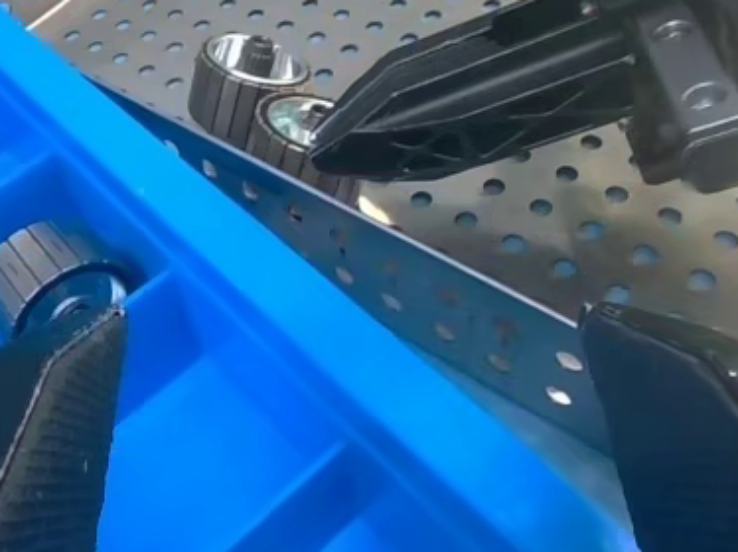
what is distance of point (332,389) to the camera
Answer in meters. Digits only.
0.129

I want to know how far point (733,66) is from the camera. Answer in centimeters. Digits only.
15.3

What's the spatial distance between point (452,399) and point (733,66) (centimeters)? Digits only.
8.6

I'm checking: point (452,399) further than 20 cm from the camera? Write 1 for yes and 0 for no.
0

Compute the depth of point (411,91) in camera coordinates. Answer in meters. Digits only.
0.176

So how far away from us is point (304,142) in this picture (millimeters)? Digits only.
197

